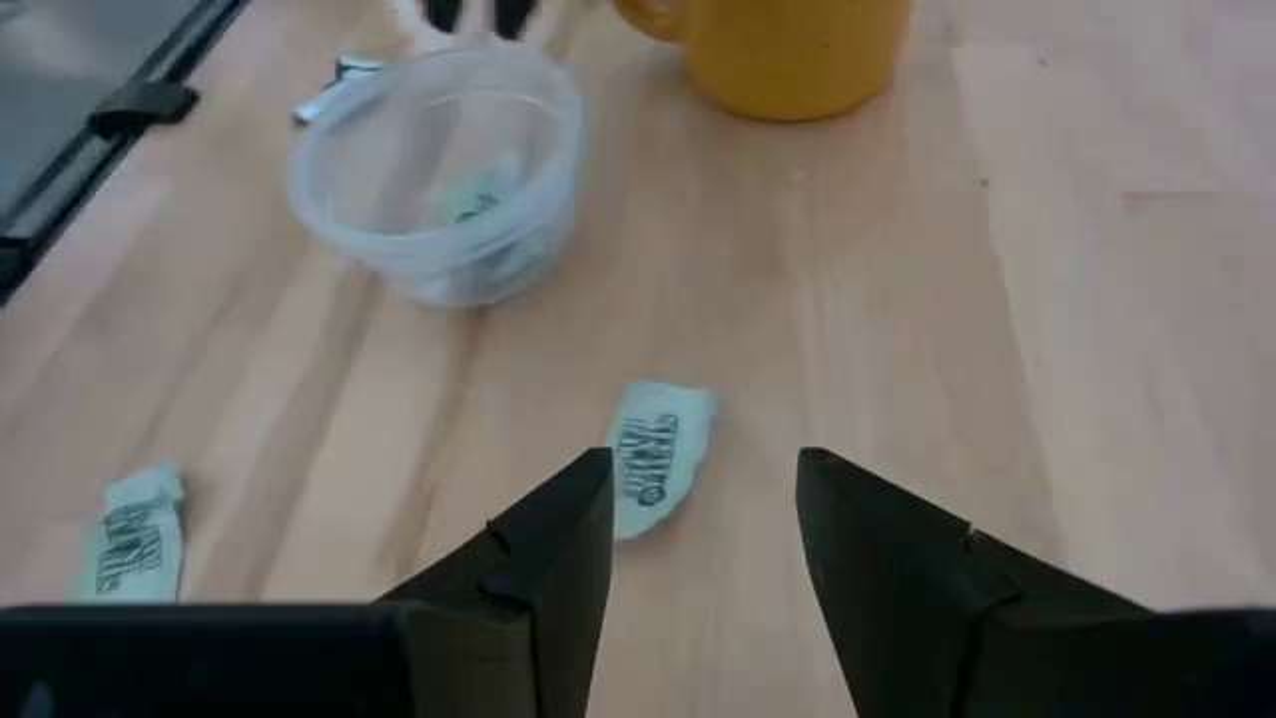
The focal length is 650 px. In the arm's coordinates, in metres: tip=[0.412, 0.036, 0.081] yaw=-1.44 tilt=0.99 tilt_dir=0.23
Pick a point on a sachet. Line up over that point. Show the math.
Sachet: at (656, 457)
Spot straight below the gripper: (725, 613)
Offset right in the picture ~ -0.017 m
Offset up in the picture ~ 0.046 m
Picture right, in the arm's axes = (cos(yaw), sin(yaw)) = (cos(-1.44), sin(-1.44)) = (0.130, -0.991)
Picture up, in the arm's axes = (-sin(yaw), cos(yaw)) = (0.991, 0.130)
Move = offset right * picture right + offset up * picture up = -0.017 * (0.130, -0.991) + 0.046 * (0.991, 0.130) = (0.043, 0.023) m
Target = tip + move = (0.412, 0.036) + (0.043, 0.023) = (0.455, 0.059) m
Length of the move = sqrt(0.043**2 + 0.023**2) = 0.049 m
Lined up before moving (within 0.02 m)? 0.049 >= 0.02, so no
